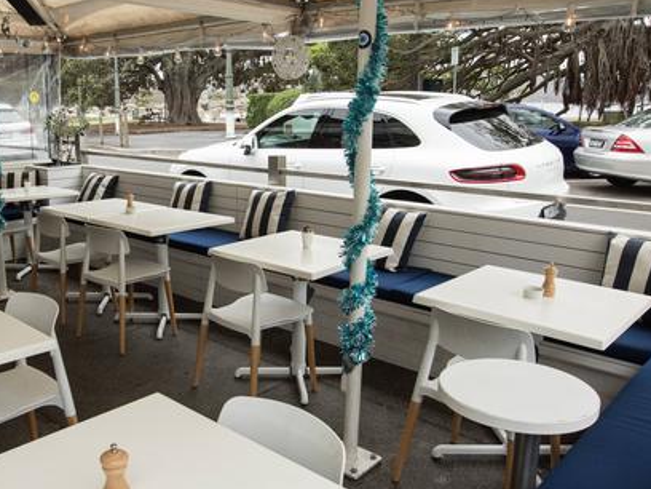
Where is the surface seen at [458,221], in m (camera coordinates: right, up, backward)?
(0.83, 0.14, -4.11)

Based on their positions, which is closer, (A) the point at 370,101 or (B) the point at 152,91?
(A) the point at 370,101

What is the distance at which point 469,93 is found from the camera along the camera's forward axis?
42.3 ft

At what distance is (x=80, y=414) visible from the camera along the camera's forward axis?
3.24 meters

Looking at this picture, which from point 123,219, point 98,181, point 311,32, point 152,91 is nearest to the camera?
point 123,219

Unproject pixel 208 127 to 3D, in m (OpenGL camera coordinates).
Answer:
(-3.75, 3.72, -20.31)

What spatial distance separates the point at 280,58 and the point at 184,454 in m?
4.39

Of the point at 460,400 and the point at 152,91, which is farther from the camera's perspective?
the point at 152,91

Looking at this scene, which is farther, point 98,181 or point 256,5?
point 98,181

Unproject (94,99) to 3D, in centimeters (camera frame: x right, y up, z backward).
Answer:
(-777, 485, -2126)

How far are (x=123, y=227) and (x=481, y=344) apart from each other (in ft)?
8.68

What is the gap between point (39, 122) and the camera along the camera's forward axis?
774 cm

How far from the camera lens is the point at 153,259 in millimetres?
5627

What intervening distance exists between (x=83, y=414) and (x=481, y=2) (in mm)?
3614

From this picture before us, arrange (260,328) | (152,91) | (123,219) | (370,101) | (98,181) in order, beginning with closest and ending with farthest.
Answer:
(370,101)
(260,328)
(123,219)
(98,181)
(152,91)

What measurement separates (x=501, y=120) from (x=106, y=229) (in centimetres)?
353

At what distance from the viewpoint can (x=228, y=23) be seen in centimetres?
577

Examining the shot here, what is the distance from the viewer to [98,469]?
4.70ft

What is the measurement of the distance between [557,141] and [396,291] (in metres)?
7.39

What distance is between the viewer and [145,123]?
22.7 meters

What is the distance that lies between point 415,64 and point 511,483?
39.3 ft

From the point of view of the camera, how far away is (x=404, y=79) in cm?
1368

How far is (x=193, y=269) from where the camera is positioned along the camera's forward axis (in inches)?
208
